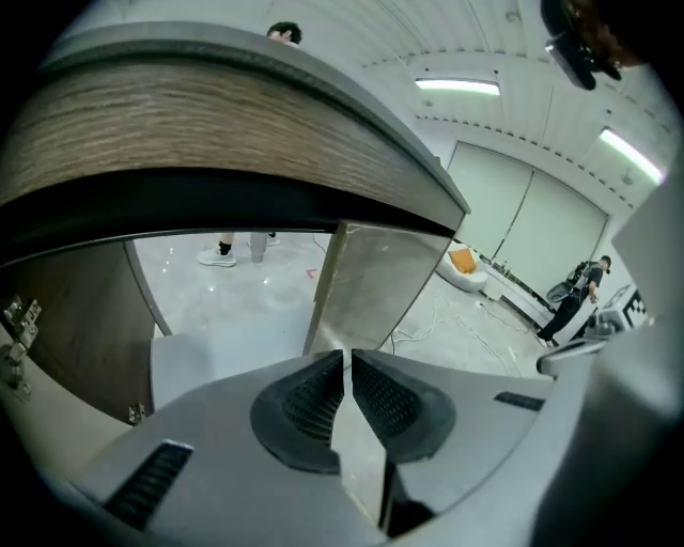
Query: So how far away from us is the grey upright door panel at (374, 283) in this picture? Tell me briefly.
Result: Close to 0.223 m.
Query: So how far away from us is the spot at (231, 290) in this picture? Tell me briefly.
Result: Close to 0.844 m.
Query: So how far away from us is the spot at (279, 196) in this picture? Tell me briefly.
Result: Close to 0.100 m.
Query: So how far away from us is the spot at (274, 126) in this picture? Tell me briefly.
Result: Close to 0.065 m.
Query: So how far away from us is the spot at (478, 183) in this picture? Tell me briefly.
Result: Close to 2.543 m.
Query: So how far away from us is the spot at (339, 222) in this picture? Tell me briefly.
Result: Close to 0.149 m.
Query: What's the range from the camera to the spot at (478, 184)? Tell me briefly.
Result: It's 2.546 m away.
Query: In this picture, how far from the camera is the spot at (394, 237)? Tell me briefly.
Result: Looks like 0.185 m.
